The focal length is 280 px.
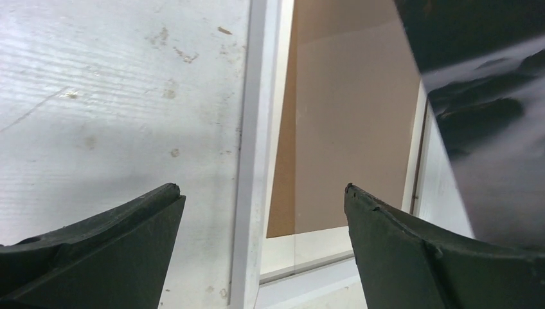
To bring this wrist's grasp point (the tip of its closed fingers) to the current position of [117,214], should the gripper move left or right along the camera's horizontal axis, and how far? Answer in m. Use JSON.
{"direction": "left", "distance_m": 0.049}

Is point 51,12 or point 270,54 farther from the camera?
point 270,54

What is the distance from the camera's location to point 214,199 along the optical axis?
24.9 cm

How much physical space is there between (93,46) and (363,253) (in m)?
0.205

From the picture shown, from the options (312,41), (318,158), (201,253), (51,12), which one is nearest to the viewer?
(51,12)

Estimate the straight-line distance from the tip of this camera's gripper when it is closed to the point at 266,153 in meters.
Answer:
0.126

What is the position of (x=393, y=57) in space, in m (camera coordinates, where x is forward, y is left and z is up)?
(0.370, -0.163, 0.134)

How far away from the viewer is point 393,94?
0.381m

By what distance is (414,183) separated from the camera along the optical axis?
0.445m

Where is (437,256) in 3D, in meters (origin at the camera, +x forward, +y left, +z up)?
(0.065, -0.039, -0.023)

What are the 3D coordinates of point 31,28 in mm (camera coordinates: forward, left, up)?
(165, 143, 78)

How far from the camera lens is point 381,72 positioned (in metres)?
0.360

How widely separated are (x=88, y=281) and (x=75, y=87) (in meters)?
0.154

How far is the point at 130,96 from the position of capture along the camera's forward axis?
0.653ft

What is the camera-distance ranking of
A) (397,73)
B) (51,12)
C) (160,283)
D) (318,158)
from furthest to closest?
1. (397,73)
2. (318,158)
3. (51,12)
4. (160,283)

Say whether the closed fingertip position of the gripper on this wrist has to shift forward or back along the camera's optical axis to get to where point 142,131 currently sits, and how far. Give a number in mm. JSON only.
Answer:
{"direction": "forward", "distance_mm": 57}

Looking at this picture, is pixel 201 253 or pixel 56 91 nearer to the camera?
pixel 56 91

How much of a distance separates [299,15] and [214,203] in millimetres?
199

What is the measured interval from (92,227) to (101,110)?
13.3cm

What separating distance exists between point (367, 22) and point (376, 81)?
0.071 metres

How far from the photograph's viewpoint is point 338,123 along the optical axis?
0.326 metres

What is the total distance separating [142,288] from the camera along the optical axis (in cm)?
10.5

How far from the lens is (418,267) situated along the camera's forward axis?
73 mm

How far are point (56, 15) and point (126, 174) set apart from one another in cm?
10.9

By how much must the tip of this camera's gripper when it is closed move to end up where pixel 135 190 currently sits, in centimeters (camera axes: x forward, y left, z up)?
(6.0, 9.7, -0.7)

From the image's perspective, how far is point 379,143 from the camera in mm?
376

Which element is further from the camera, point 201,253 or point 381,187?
point 381,187
